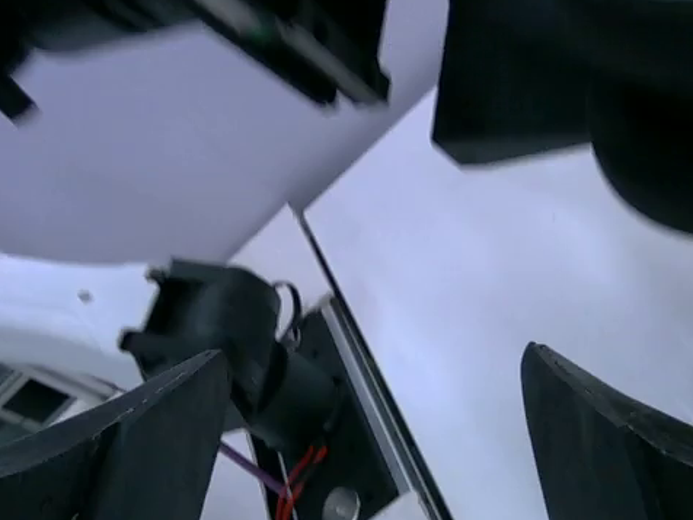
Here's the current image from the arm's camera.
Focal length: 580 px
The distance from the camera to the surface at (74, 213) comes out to 0.610 metres.
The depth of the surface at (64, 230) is 0.616 metres.
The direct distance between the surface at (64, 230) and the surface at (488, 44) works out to 0.584 metres.
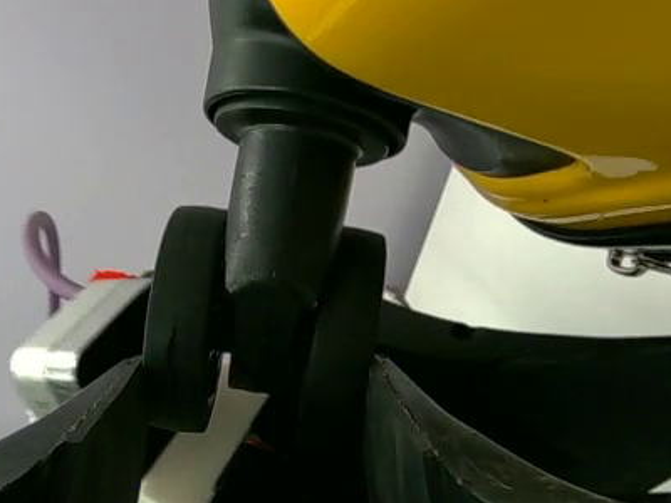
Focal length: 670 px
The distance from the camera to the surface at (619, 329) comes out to 0.360 metres.
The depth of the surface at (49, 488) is 0.083 metres.
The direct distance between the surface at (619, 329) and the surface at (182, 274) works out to 0.289 metres.
